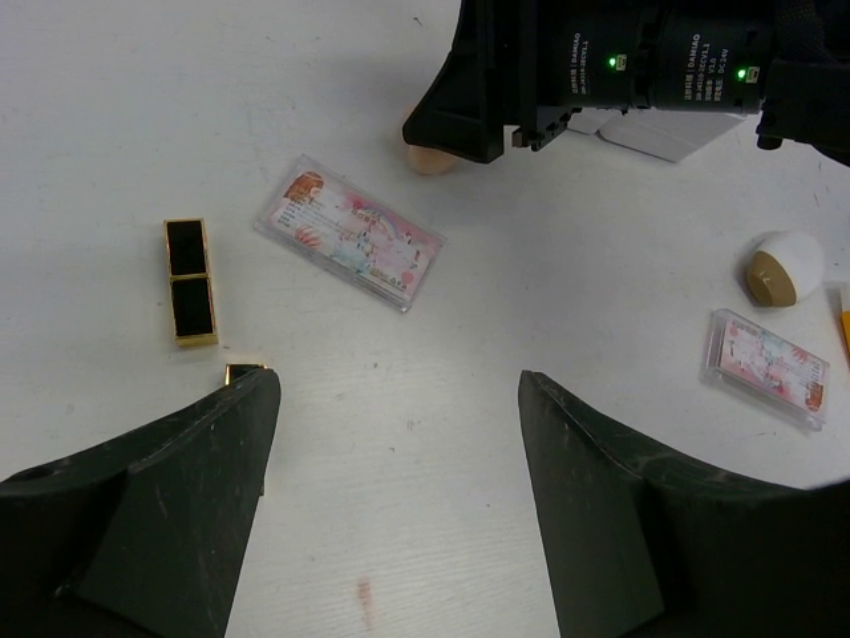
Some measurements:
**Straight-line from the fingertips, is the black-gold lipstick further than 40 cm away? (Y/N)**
N

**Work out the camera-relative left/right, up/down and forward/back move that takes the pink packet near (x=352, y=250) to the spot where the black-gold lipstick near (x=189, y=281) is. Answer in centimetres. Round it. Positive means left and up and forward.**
+9, -2, -4

